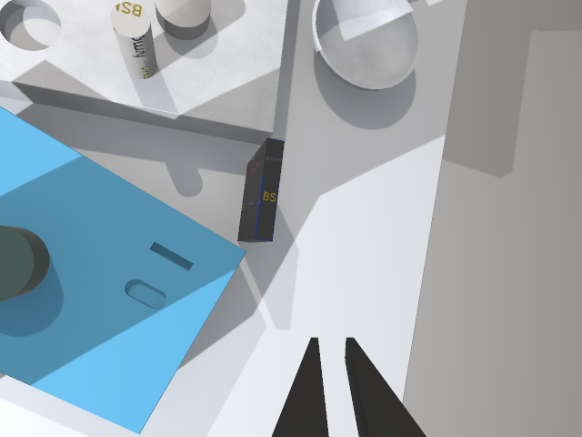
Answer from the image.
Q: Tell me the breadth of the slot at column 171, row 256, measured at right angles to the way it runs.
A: 0.005m.
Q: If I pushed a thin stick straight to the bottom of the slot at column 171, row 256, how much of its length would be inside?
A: 0.008m.
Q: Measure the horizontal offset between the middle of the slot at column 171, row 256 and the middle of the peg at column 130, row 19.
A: 0.132m.
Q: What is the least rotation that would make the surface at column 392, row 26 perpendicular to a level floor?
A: 44°.
